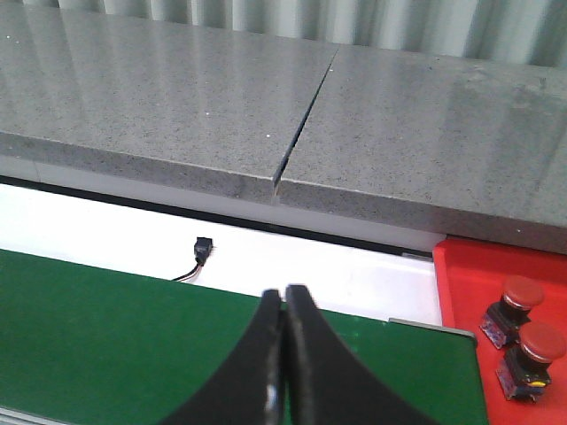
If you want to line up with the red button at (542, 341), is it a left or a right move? right
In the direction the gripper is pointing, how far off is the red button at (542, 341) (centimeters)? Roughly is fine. 22 centimeters
